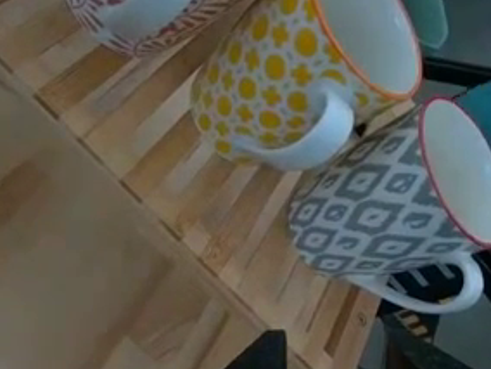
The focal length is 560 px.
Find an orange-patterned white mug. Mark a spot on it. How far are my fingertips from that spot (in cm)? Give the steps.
Where the fingertips would meet: at (343, 359), depth ≈ 11.0 cm
Orange-patterned white mug: at (315, 63), depth ≈ 25.3 cm
Ahead = object depth − fingertip depth = 25.3 − 11.0 = 14.3 cm
Right of the fingertips ≈ 0.1 cm
Down from the fingertips ≈ -10.8 cm
Straight-line distance = √(ahead² + right² + down²) = √(14.3² + 0.1² + (-10.8)²) = 17.9 cm
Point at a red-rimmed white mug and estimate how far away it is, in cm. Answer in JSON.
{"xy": [400, 210], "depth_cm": 26.6}
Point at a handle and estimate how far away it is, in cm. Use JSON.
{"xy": [135, 19], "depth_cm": 24.7}
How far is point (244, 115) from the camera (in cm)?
29.1
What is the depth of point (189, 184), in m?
0.30
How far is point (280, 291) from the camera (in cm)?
32.6
